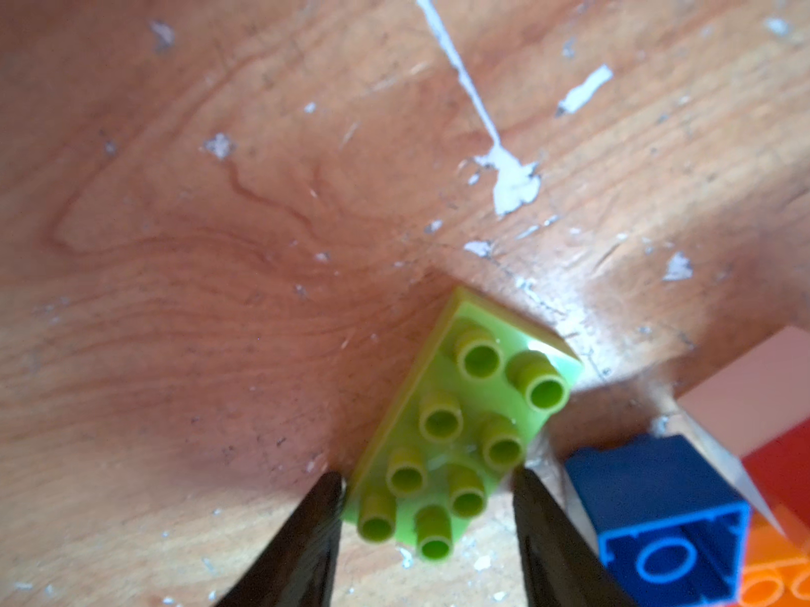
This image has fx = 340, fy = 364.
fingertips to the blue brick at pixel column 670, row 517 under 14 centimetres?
Yes
